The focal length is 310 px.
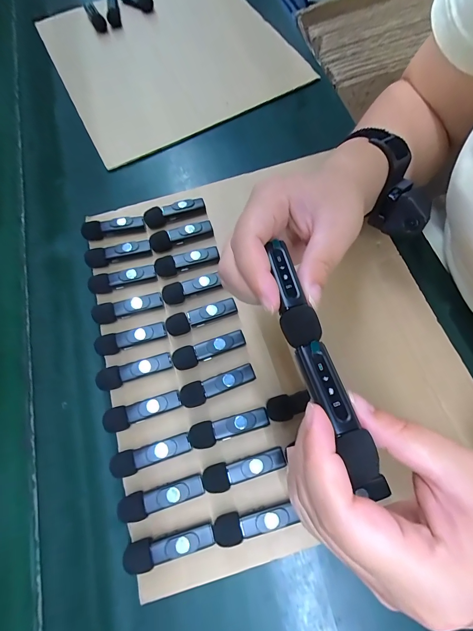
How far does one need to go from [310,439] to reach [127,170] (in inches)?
14.32

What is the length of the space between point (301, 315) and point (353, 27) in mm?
691

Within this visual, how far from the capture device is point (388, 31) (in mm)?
566

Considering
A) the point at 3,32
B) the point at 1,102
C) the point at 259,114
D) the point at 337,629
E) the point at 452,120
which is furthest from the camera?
the point at 1,102

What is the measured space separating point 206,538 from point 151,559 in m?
0.041

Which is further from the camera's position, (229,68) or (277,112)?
(229,68)

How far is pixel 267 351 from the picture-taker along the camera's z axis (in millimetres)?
273

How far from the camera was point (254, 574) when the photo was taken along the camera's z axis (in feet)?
0.736

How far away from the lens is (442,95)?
28.8cm

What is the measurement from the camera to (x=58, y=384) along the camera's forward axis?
287 mm

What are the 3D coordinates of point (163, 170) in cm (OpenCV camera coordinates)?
(-8.7, -17.3, 37.3)

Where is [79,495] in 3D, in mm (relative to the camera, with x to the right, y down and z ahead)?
(-126, 144, 250)

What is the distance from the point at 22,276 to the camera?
0.342 metres

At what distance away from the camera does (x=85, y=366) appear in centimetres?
28.4

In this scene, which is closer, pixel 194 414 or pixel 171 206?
pixel 194 414

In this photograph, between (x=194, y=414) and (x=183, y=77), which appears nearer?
(x=194, y=414)

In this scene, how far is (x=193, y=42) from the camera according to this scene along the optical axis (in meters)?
0.601

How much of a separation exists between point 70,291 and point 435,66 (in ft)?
1.326

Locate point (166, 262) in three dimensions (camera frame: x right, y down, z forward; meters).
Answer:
(-0.069, -0.052, 0.308)

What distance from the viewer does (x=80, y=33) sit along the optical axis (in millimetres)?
470

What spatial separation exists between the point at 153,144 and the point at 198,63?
0.688 feet

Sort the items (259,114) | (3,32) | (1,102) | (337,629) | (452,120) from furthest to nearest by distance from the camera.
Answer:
(1,102), (3,32), (259,114), (452,120), (337,629)

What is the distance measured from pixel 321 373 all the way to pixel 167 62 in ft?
2.263
